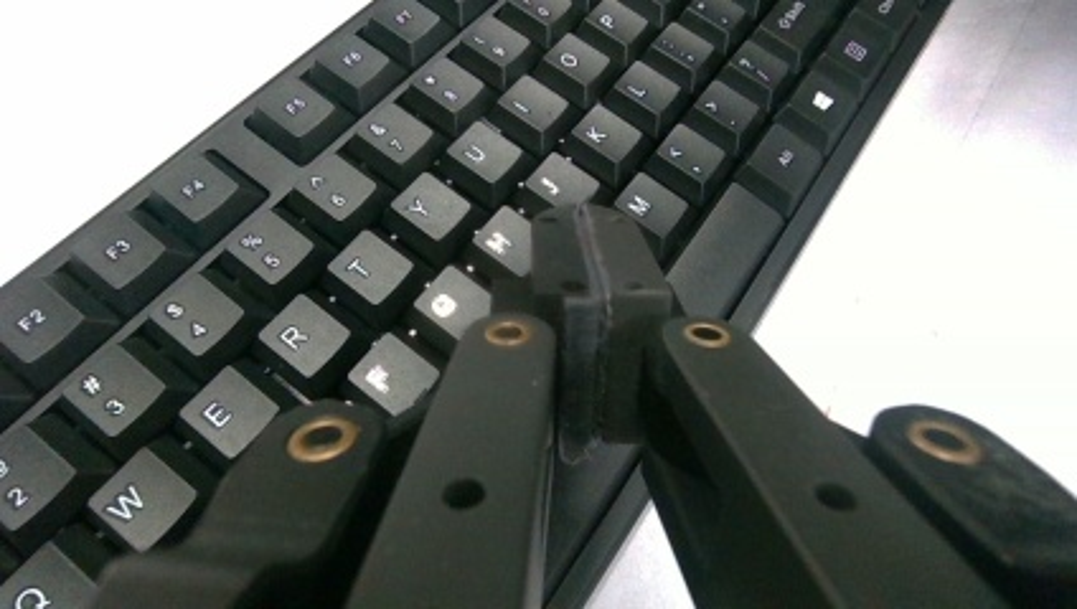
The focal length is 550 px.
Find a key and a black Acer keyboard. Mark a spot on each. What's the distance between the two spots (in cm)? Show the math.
Key: at (57, 323), depth ≈ 10.3 cm
Black Acer keyboard: at (275, 282), depth ≈ 11.0 cm
Gap in the image plane ≈ 3.9 cm
Depth gap = 11.0 - 10.3 = 0.7 cm
Total distance = sqrt(gap in the image plane^2 + depth gap^2) = sqrt(3.9^2 + 0.7^2) = 4.0 cm
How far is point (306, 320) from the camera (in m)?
0.108
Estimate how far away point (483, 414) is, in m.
0.063
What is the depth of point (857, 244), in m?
0.153
